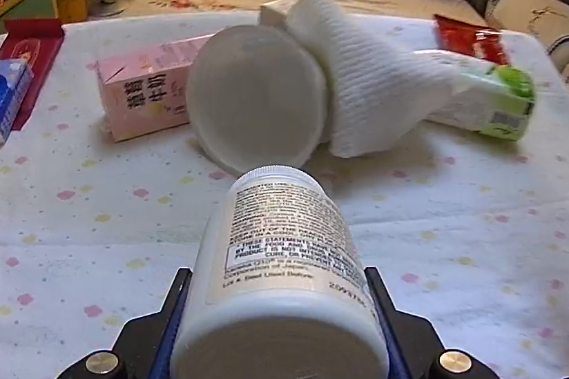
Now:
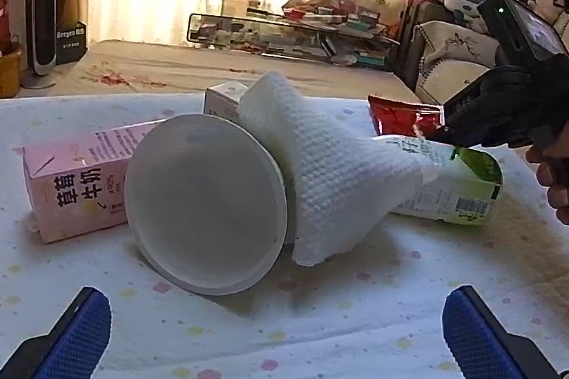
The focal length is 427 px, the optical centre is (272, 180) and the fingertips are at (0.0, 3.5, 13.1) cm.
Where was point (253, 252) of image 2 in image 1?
[295, 144]
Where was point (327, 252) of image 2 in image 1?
[362, 147]
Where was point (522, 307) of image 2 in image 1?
[547, 220]
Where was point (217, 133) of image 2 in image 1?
[267, 42]
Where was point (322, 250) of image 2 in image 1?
[356, 144]
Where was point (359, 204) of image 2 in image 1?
[390, 105]
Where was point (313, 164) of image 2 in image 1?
[349, 67]
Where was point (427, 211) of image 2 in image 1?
[464, 122]
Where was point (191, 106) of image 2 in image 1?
[247, 20]
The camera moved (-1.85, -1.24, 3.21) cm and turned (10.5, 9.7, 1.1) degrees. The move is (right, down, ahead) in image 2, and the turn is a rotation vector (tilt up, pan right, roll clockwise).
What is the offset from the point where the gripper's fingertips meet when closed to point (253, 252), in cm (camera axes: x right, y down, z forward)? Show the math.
In image 1: (295, 144)
Lens distortion: small
With the camera's turn undone = (295, 144) rotated by (-10.5, -9.7, -1.1) degrees = (222, 223)
Shift in x = 222 - 253 = -31 px
Pixels from centre = 222 - 272 = -50 px
Depth = (focal length · move right - pixels from centre · move ahead) / shift = (427 · (-1.85) - (-50) · 3.21) / (-31) = (-789.95 - (-160.5)) / (-31) = -629.45 / (-31) = 20.3 cm
Right of the camera = (x - centre x) · depth / focal length = (253 - 272) · 20.3 / 427 = -0.9 cm
Down from the camera = (y - centre y) · depth / focal length = (252 - 180) · 20.3 / 427 = 3.4 cm
From the fingertips = (right, down, depth) - fingertips = (-0.9, 3.4, 20.3) - (0.0, 3.5, 13.1) = (-0.9, -0.1, 7.2) cm
Between the fingers? no
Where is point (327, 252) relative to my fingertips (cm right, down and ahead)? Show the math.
In image 1: (362, 147)
Lens distortion: small
With the camera's turn undone = (362, 147) rotated by (-10.5, -9.7, -1.1) degrees = (288, 225)
Shift in x = 288 - 327 = -39 px
Pixels from centre = 288 - 272 = 16 px
Depth = (focal length · move right - pixels from centre · move ahead) / shift = (427 · (-1.85) - 16 · 3.21) / (-39) = (-789.95 - 51.36) / (-39) = -841.31 / (-39) = 21.6 cm
Right of the camera = (x - centre x) · depth / focal length = (327 - 272) · 21.6 / 427 = 2.8 cm
Down from the camera = (y - centre y) · depth / focal length = (252 - 180) · 21.6 / 427 = 3.6 cm
From the fingertips = (right, down, depth) - fingertips = (2.8, 3.6, 21.6) - (0.0, 3.5, 13.1) = (2.8, 0.1, 8.5) cm
Between the fingers? no
